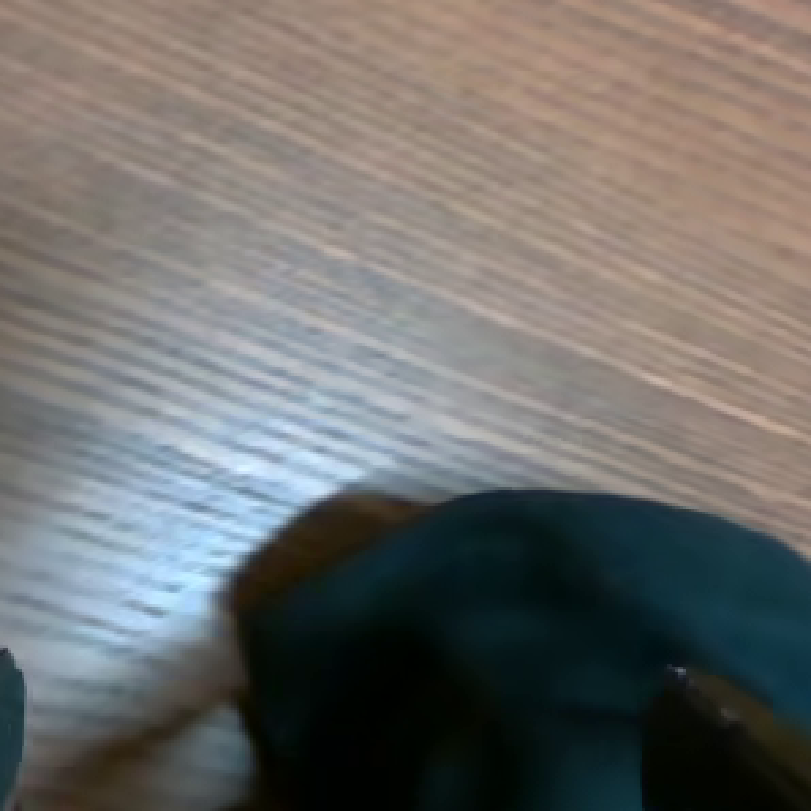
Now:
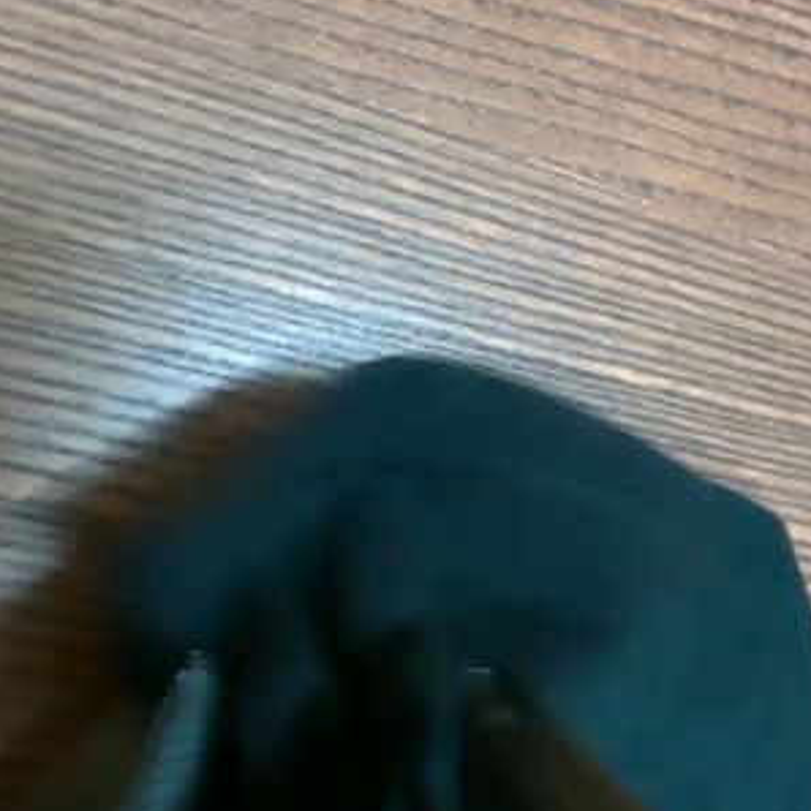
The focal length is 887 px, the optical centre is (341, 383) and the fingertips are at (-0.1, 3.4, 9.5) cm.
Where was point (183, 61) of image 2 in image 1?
[404, 95]
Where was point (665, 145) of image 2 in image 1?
[800, 216]
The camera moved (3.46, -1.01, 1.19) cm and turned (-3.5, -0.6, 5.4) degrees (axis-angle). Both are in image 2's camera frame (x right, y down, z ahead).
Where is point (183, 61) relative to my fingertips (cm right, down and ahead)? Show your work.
Same point in image 1: (404, 95)
Lens distortion: small
Corrected for the turn = (404, 95) rotated by (3.5, 0.6, -5.4) degrees = (384, 28)
Parallax in x = 384 - 183 = 201 px
Pixels from centre = 384 - 341 = 43 px
Depth = (focal length × move right - pixels from centre × move ahead) / parallax = (887 × 3.46 - 43 × 1.19) / 201 = (3069.02 - 51.17) / 201 = 3017.85 / 201 = 15.0 cm
Right of the camera = (x - centre x) × depth / focal length = (183 - 341) × 15.0 / 887 = -2.7 cm
Down from the camera = (y - centre y) × depth / focal length = (61 - 383) × 15.0 / 887 = -5.4 cm
Offset = (right, down, depth) - fingertips = (-2.7, -5.4, 15.0) - (-0.1, 3.4, 9.5) = (-2.6, -8.8, 5.5) cm
Between the fingers? no
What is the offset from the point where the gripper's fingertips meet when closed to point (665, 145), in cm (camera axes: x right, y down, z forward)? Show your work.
Same point in image 1: (800, 216)
Lens distortion: small
Corrected for the turn = (800, 216) rotated by (3.5, 0.6, -5.4) degrees = (798, 114)
Parallax in x = 798 - 665 = 133 px
Pixels from centre = 798 - 341 = 457 px
Depth = (focal length × move right - pixels from centre × move ahead) / parallax = (887 × 3.46 - 457 × 1.19) / 133 = (3069.02 - 543.83) / 133 = 2525.19 / 133 = 19.0 cm
Right of the camera = (x - centre x) × depth / focal length = (665 - 341) × 19.0 / 887 = 6.9 cm
Down from the camera = (y - centre y) × depth / focal length = (145 - 383) × 19.0 / 887 = -5.1 cm
Offset = (right, down, depth) - fingertips = (6.9, -5.1, 19.0) - (-0.1, 3.4, 9.5) = (7.0, -8.5, 9.5) cm
Between the fingers? no
